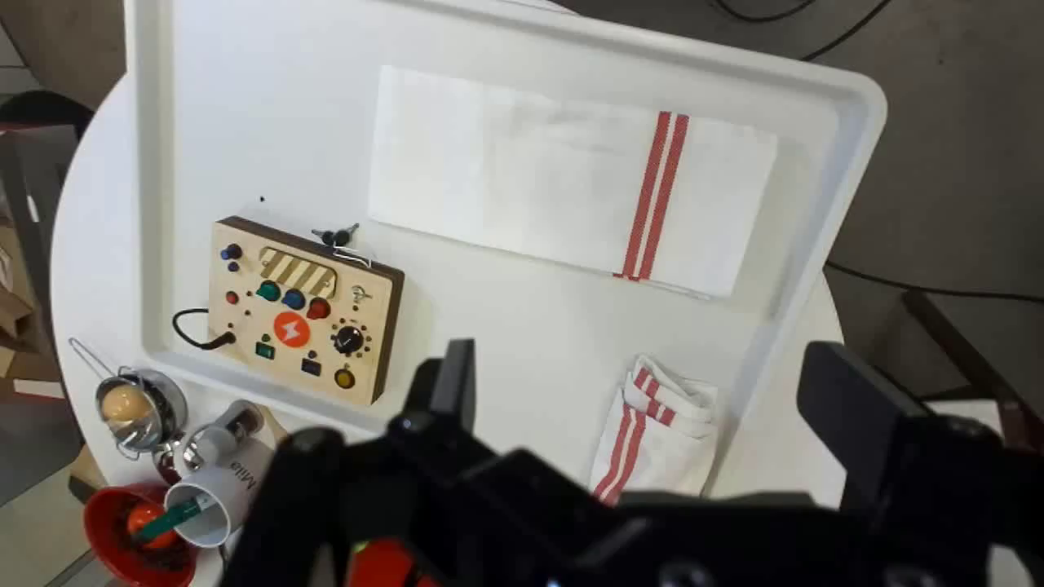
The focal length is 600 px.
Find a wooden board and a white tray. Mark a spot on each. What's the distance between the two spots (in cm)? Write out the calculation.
Wooden board: at (314, 334), depth ≈ 60.2 cm
White tray: at (488, 326), depth ≈ 59.2 cm
Offset in the image plane ≈ 17.6 cm
Depth offset = 60.2 - 59.2 = 1.0 cm
Total distance = √(offset in the image plane² + depth offset²) = √(17.6² + 1.0²) = 17.6 cm
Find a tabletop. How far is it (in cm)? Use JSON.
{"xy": [97, 196], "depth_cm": 65.1}
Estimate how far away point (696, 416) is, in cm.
52.5
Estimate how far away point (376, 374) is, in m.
0.602
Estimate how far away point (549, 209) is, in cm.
53.7
